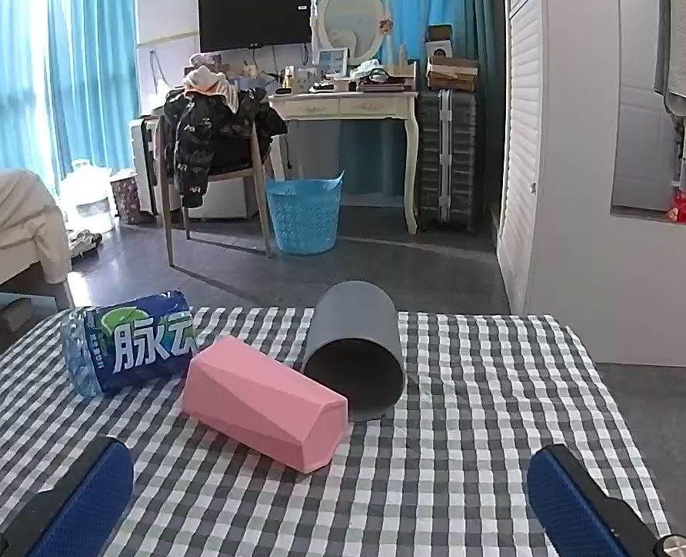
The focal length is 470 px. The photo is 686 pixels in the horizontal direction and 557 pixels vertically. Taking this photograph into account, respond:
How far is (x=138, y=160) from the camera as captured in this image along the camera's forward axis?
2.651 metres

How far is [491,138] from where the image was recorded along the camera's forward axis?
2245mm

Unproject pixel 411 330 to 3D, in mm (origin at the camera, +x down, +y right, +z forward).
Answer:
(48, 63, 438)

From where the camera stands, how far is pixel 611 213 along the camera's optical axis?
107.7 cm

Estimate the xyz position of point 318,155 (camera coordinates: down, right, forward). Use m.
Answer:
(-0.726, -0.140, 2.737)

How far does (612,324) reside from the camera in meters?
1.190

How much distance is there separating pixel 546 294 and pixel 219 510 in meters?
1.140

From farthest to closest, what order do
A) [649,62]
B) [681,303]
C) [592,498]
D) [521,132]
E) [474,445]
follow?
1. [521,132]
2. [681,303]
3. [649,62]
4. [474,445]
5. [592,498]

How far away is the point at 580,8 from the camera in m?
0.900

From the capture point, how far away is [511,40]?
5.295 ft

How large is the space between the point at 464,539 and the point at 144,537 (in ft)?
0.604

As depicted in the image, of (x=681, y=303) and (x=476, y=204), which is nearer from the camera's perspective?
(x=681, y=303)

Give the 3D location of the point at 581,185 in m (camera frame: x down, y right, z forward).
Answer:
(-0.239, 0.594, 1.069)

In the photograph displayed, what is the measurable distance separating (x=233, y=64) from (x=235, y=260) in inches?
53.61

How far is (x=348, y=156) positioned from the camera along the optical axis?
8.862 feet

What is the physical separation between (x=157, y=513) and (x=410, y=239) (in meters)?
2.122

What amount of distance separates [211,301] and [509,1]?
5.562ft

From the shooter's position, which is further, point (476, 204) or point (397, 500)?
point (476, 204)

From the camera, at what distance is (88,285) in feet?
6.335

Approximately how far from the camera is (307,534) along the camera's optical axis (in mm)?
238

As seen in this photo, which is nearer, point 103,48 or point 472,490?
point 472,490

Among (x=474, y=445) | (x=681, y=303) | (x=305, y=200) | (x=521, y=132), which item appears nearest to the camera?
(x=474, y=445)

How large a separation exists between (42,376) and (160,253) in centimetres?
198.9
